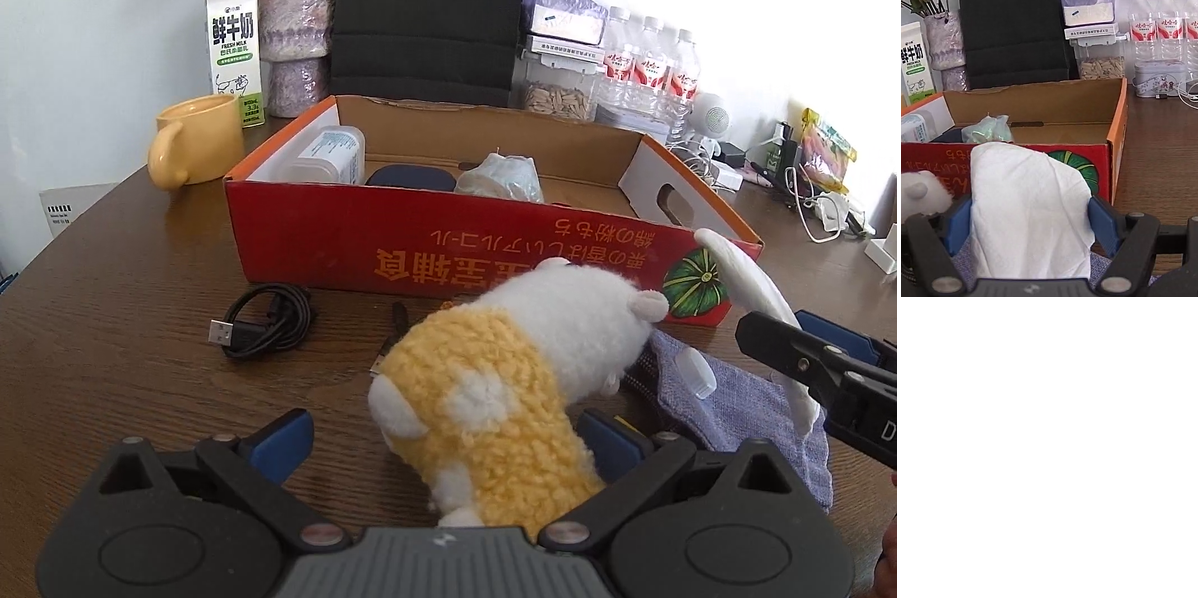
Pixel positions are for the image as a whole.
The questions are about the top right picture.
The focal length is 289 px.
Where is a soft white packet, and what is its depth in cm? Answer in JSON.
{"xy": [1028, 201], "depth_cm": 13.6}
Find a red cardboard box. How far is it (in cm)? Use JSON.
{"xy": [908, 163], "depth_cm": 28.6}
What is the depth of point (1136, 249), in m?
0.070
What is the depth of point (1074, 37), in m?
0.529
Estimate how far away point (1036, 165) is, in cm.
14.8
